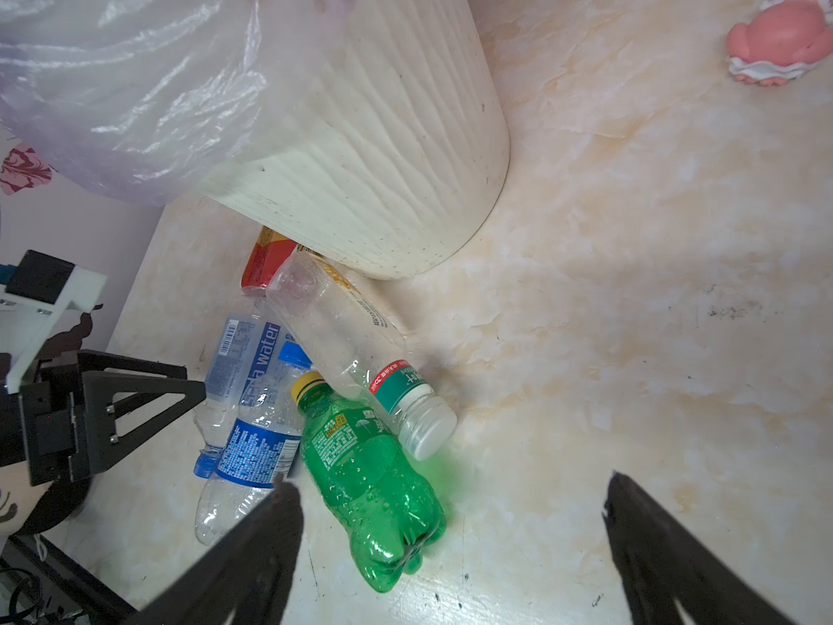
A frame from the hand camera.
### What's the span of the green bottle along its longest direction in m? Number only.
0.16

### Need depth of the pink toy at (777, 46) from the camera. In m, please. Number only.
0.23

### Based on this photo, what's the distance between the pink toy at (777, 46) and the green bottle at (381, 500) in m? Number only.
0.38

